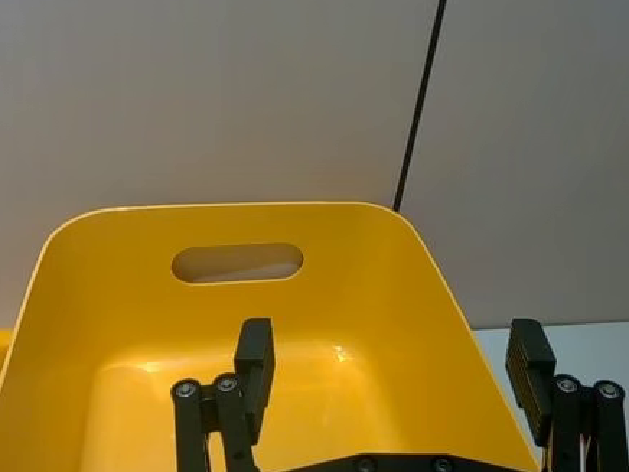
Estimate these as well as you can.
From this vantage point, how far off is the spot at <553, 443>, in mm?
Roughly 132 mm.
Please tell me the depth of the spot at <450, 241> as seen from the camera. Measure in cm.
Roughly 37.9 cm.
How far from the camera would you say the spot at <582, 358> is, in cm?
Roughly 42.5 cm.
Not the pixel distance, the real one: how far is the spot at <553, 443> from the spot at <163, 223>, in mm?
Roughly 252 mm.
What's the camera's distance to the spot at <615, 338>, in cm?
Roughly 44.3 cm.
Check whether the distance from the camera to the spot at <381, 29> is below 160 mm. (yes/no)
No.
